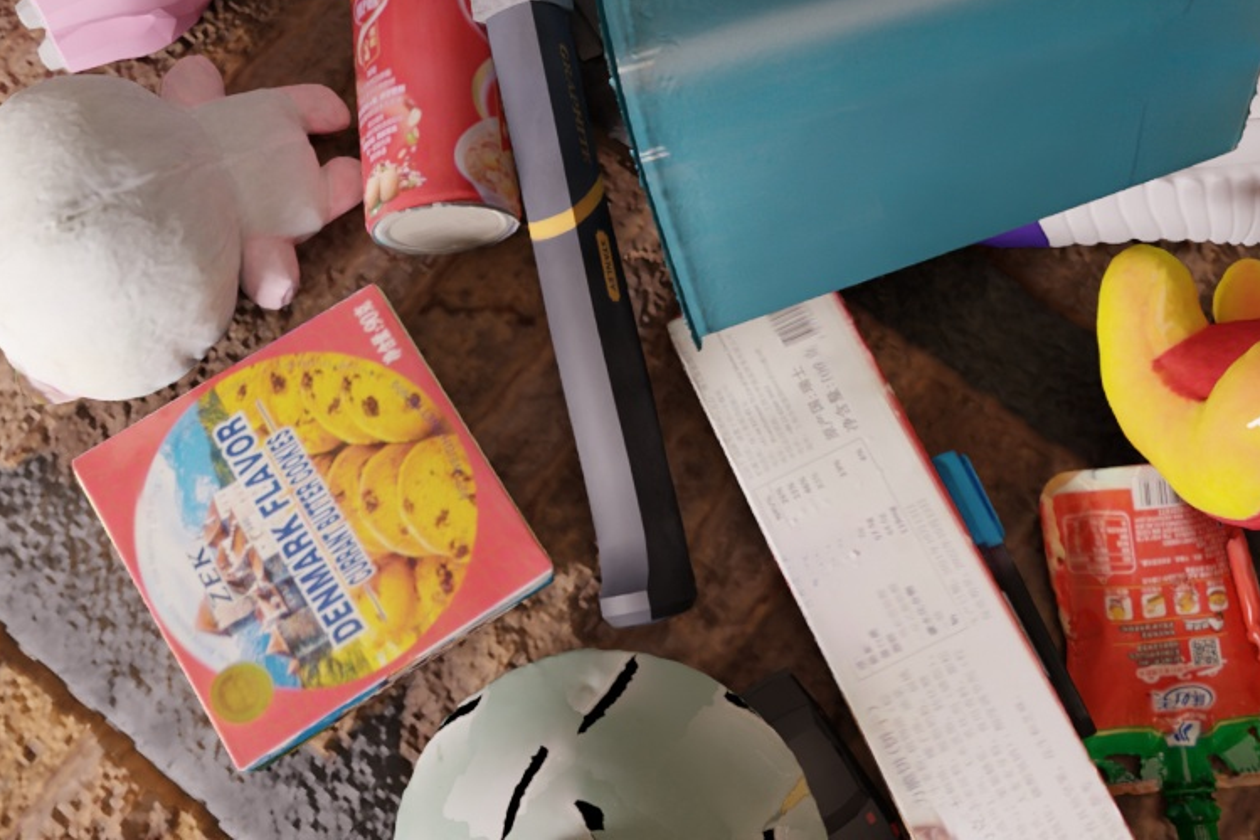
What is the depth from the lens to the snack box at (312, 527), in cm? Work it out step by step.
Edges: (155, 620), (472, 432)
Actual size across the view ~ 15.0 cm
Size in pixels = sqrt((472 - 155)**2 + (620 - 432)**2) = 369 px
Focal length ~ 1540 px
Depth = focal length * actual size / size in pixels = 1540 * 15.0 / 369 = 62.6 cm
